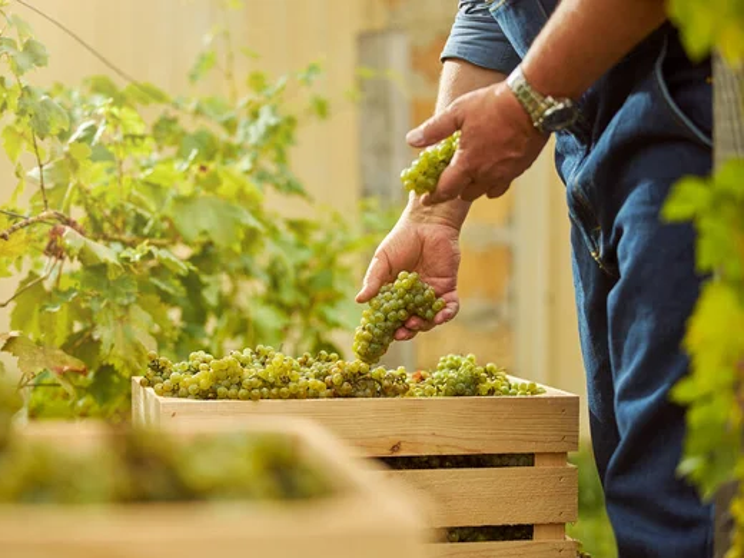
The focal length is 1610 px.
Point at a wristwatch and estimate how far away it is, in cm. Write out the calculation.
Location: (541, 105)
Opposite edges: (508, 77), (568, 126)
Apparent size = √((568 - 508)² + (126 - 77)²) = 77 px
True size ≈ 7.8 cm
Distance = focal length × true size / apparent size = 1610 × 7.8 / 77 = 163.1 cm
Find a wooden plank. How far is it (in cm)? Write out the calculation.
Location: (412, 422)
Opposite edges: (133, 414), (575, 431)
Apparent size = √((575 - 133)² + (431 - 414)²) = 442 px
True size ≈ 48.2 cm
Distance = focal length × true size / apparent size = 1610 × 48.2 / 442 = 175.6 cm
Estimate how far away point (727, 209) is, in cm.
121.8
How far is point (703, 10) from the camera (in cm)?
119.8
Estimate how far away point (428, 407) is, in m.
1.74
